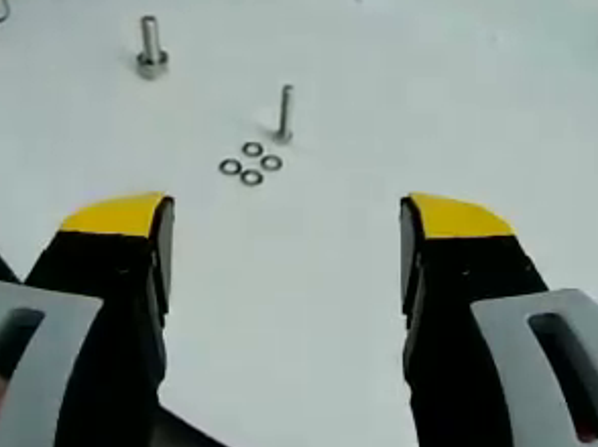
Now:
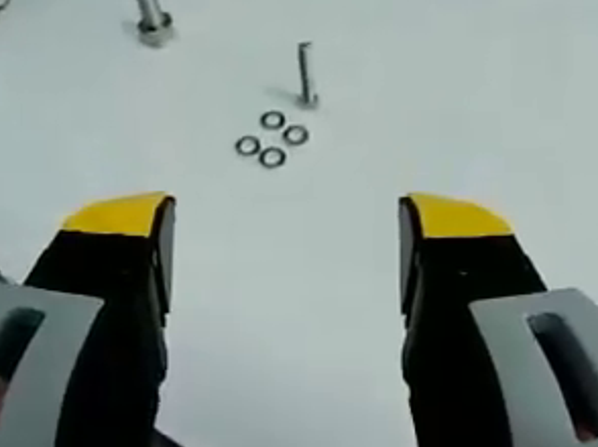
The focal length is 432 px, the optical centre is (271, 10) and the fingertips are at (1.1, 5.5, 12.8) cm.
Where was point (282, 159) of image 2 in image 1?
[260, 181]
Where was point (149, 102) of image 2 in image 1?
[144, 123]
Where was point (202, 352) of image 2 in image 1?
[200, 346]
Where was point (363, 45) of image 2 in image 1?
[333, 97]
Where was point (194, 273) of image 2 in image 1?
[187, 275]
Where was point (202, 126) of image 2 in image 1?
[187, 149]
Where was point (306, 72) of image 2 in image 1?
[285, 110]
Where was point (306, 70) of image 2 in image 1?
[286, 109]
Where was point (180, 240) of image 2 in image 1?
[175, 242]
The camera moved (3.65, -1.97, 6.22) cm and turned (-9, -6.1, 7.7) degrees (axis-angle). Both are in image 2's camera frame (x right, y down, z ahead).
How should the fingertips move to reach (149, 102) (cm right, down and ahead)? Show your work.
Same point in image 1: (144, 123)
Lens distortion: small
Without the rotation = (144, 123) rotated by (9, 6.1, -7.7) degrees = (206, 63)
Shift in x = 206 − 149 = 57 px
Pixels from centre = 206 − 271 = -65 px
Depth = (focal length × move right − pixels from centre × move ahead) ÷ shift = (432 × 3.65 − (-65) × 6.22) ÷ 57 = (1576.8 − (-404.3)) ÷ 57 = 1981.1 ÷ 57 = 34.8 cm
Right of the camera ≈ -10.3 cm
Down from the camera ≈ 7.7 cm
Offset = (right, down, depth) − fingertips = (-10.3, 7.7, 34.8) − (1.1, 5.5, 12.8) = (-11.4, 2.2, 22.0) cm
Between the fingers? no
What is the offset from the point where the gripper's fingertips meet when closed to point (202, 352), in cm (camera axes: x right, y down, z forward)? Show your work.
Same point in image 1: (200, 346)
Lens distortion: too large to triangulate
Depth by eye ≈ 17.5 cm
Right of the camera ≈ -3.7 cm
Down from the camera ≈ 18.4 cm
Offset = (right, down, depth) − fingertips = (-3.7, 18.4, 17.5) − (1.1, 5.5, 12.8) = (-4.8, 12.9, 4.7) cm
Between the fingers? no
